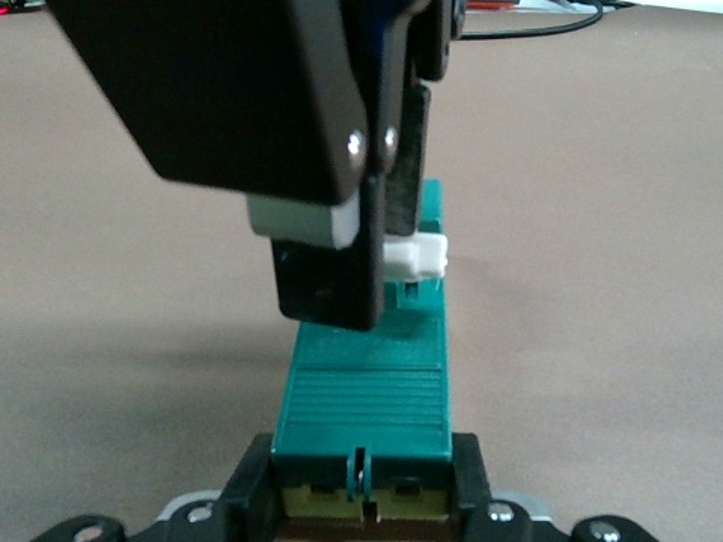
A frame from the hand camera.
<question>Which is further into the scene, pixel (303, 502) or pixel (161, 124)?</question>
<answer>pixel (303, 502)</answer>
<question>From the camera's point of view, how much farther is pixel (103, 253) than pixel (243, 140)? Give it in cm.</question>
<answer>approximately 17.3 cm</answer>
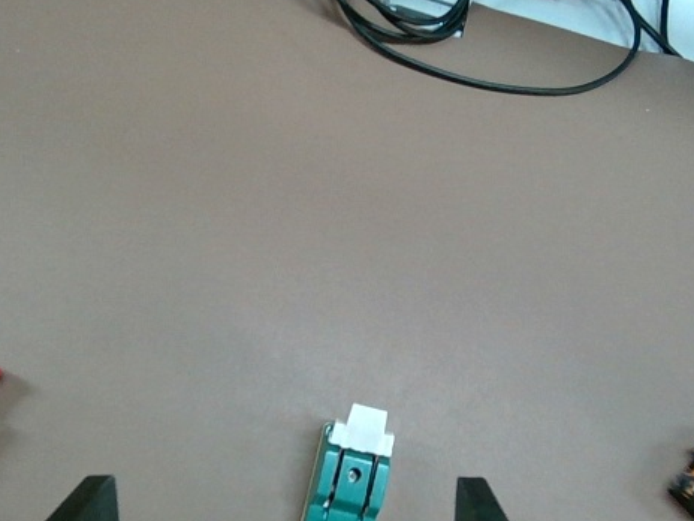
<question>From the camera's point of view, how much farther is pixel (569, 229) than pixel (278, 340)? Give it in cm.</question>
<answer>approximately 6.3 cm</answer>
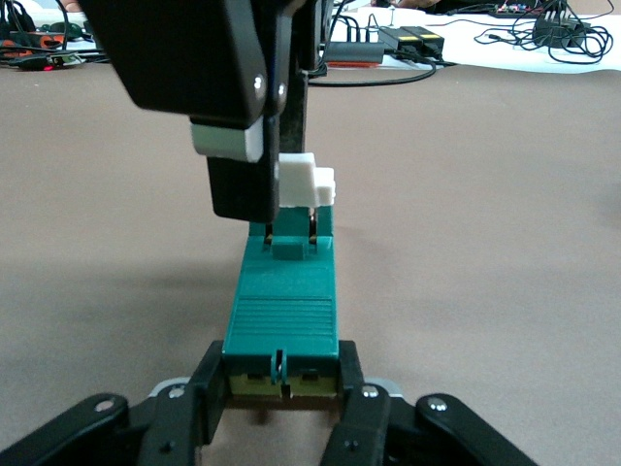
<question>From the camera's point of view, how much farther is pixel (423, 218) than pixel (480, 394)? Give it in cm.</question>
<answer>approximately 10.0 cm</answer>
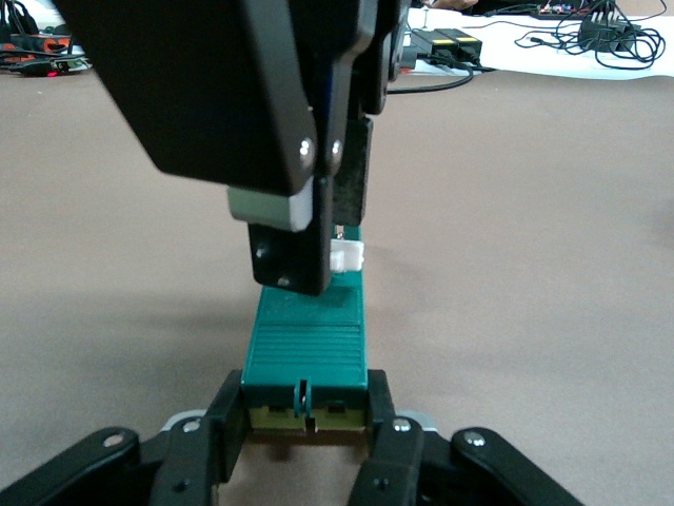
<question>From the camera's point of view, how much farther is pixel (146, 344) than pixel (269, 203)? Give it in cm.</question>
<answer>approximately 8.4 cm</answer>
